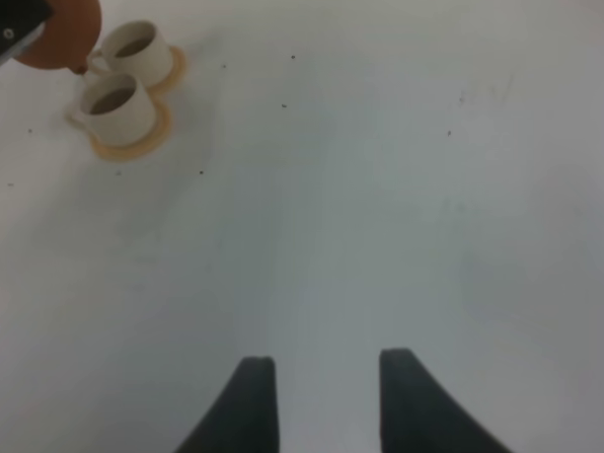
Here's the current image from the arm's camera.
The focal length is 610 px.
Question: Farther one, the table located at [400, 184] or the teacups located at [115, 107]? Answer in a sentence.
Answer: Comparing the teacups located at [115, 107] and the table located at [400, 184], the more distant object is the teacups.

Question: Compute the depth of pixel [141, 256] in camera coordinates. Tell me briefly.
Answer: Pixel [141, 256] is at a depth of 42.1 centimeters.

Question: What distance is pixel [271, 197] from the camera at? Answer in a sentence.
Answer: The estimated depth of pixel [271, 197] from the camera is 43.1 centimeters.

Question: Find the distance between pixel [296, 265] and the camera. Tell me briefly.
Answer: Along the camera's viewing axis, pixel [296, 265] is 38.9 centimeters out.

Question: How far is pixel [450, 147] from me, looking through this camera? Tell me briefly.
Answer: The camera's distance to pixel [450, 147] comes out to 42.5 centimeters.

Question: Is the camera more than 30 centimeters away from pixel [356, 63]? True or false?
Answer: true

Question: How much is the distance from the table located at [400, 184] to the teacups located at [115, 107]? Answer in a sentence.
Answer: The table located at [400, 184] and the teacups located at [115, 107] are 24.3 centimeters apart.

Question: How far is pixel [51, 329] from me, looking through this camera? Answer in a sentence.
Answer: From the viewpoint of this photo, pixel [51, 329] is 39.8 centimeters away.

